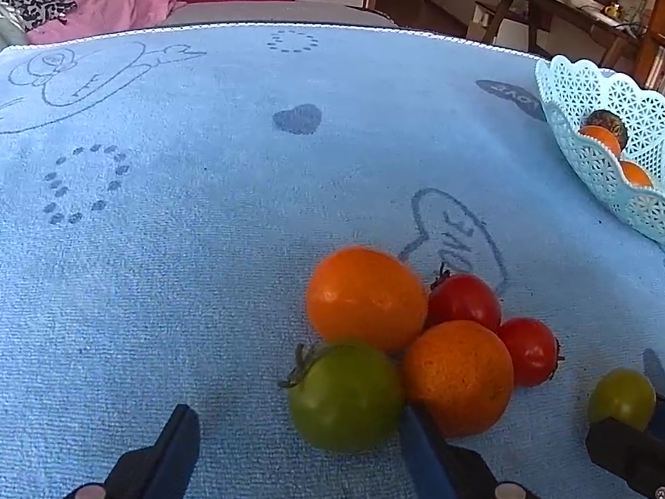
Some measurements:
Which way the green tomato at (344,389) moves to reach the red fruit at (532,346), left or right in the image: right.
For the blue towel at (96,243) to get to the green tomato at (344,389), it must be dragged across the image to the right.
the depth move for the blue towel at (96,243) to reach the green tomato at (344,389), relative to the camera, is closer
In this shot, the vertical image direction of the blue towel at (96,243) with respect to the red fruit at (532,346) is up.
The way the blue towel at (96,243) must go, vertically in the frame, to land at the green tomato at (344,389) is down.
